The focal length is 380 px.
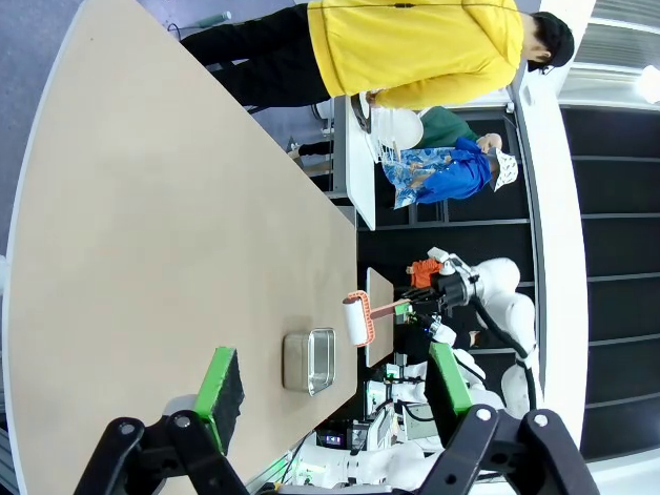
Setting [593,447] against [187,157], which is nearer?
[187,157]

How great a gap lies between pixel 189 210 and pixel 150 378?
0.202 m

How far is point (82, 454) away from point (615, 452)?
4.119m

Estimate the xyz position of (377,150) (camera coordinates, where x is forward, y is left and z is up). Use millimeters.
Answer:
(1824, -234, 474)

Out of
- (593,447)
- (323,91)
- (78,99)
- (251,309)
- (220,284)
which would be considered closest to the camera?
(78,99)

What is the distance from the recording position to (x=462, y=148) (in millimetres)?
1934

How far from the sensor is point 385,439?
7.725 feet

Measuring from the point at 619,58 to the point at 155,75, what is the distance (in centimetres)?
423.8

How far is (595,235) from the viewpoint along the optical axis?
9.673ft

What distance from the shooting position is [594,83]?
302.1 centimetres

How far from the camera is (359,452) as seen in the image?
1.079 metres

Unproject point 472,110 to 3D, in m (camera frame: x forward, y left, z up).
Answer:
(3.558, -1.454, 1.399)

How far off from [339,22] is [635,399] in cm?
386.4

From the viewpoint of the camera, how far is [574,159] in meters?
3.110

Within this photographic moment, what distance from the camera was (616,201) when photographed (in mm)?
2920

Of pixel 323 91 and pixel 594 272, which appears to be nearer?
pixel 323 91

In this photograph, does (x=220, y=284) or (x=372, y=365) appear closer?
(x=220, y=284)

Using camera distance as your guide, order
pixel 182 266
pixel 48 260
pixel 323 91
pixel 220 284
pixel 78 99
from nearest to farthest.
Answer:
pixel 48 260 → pixel 78 99 → pixel 182 266 → pixel 220 284 → pixel 323 91

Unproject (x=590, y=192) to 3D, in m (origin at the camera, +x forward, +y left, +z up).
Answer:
(3.019, -2.466, 0.526)

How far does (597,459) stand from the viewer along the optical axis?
2.565m

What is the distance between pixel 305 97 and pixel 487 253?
2787mm

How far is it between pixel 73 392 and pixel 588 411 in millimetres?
3815

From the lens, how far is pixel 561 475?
0.074m
